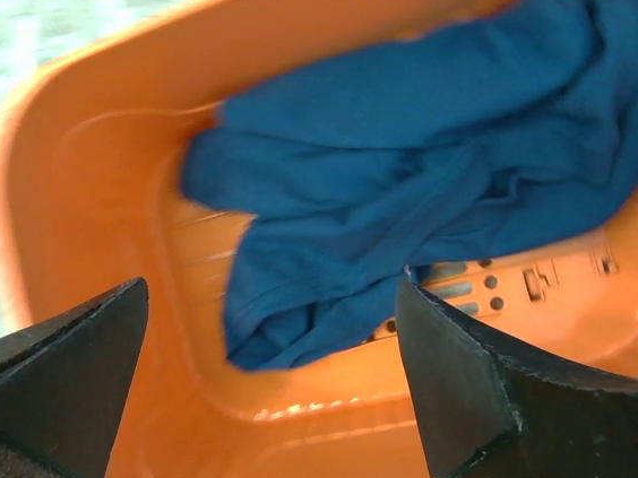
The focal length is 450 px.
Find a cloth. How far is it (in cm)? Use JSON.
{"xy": [477, 140], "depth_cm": 25.3}
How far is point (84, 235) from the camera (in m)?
0.295
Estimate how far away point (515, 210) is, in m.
0.269
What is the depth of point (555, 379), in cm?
7.0
